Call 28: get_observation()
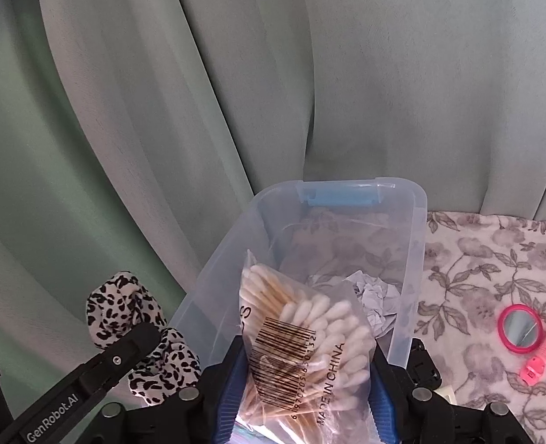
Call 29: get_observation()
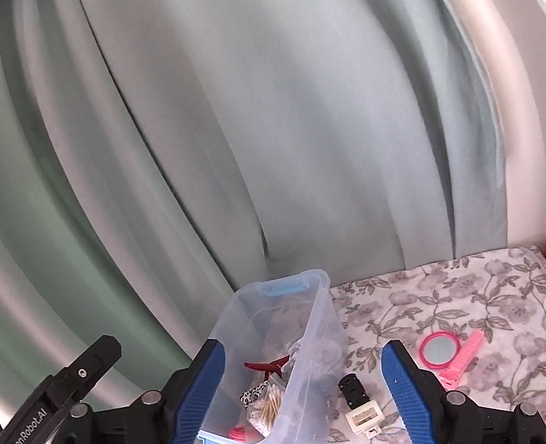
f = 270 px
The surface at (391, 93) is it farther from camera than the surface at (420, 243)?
Nope.

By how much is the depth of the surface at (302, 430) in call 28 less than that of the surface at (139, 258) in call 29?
13.3 inches.

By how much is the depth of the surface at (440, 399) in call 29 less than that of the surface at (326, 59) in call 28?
8.9 inches.

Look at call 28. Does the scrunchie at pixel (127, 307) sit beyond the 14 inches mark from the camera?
Nope.

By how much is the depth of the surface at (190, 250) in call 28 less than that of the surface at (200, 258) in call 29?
7.7 inches.

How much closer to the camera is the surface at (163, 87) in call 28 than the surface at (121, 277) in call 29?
6.5 inches.

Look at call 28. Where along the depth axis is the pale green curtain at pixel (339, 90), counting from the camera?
12.5 inches.

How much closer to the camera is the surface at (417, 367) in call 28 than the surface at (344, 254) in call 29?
12.3 inches.

